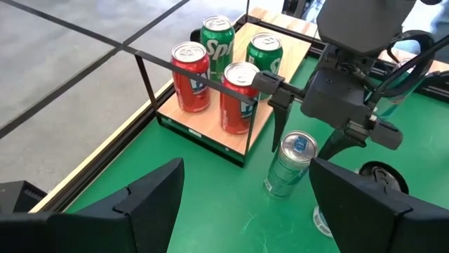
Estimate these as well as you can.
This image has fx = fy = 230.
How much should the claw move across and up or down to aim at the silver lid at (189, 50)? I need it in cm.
Left: 7.3 centimetres and up: 4.9 centimetres.
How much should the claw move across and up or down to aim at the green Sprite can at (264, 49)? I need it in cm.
Right: 5.3 centimetres and up: 5.0 centimetres.
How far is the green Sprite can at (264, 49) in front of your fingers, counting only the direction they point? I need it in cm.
Approximately 31.7 centimetres.
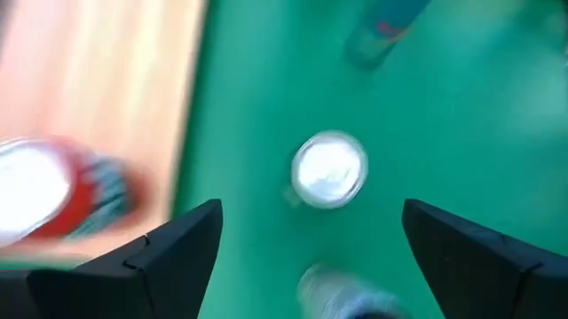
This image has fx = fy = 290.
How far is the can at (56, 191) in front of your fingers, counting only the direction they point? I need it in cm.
Approximately 4.4 centimetres.
